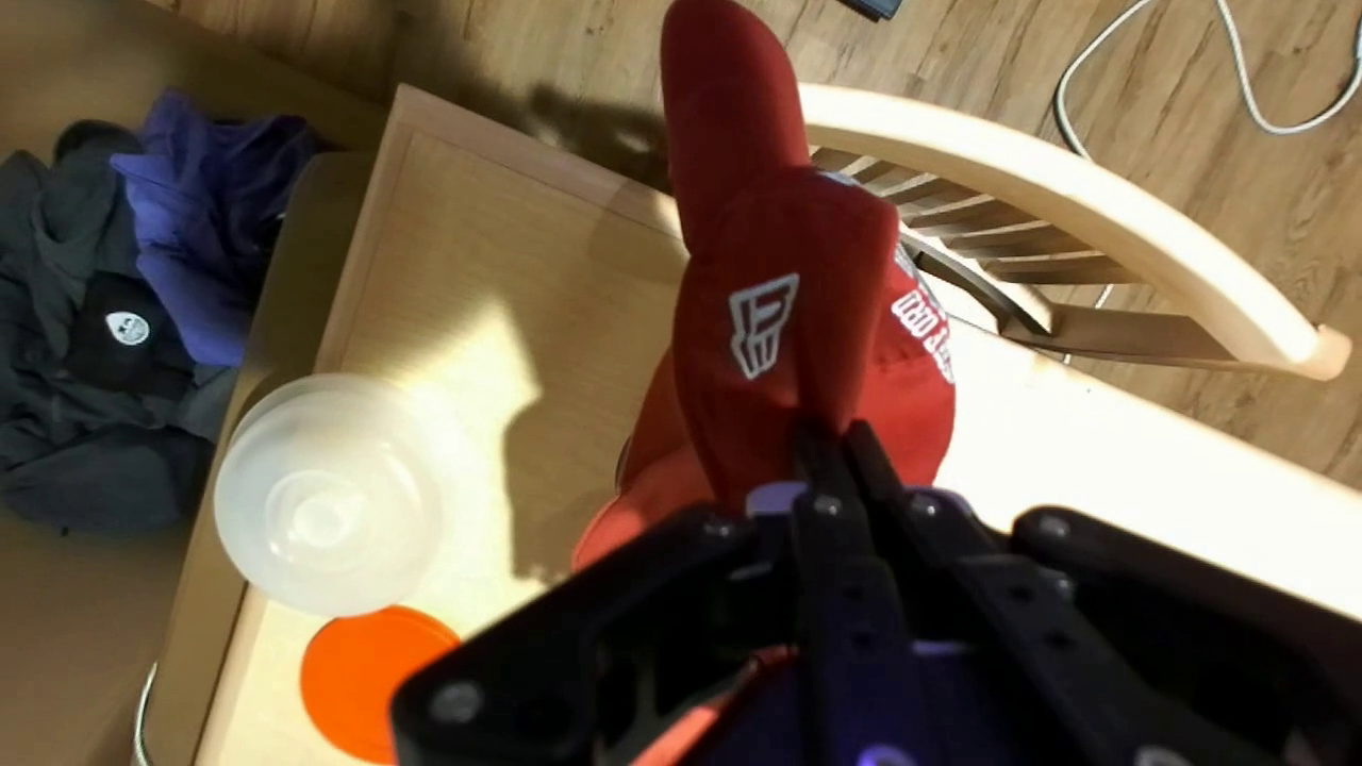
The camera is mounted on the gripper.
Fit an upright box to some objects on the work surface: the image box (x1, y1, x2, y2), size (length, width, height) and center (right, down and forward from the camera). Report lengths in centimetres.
- translucent plastic bowl: [214, 374, 444, 616]; [18.5, 15.7, 6.4]; [-27.2, 8.8, 62.1] cm

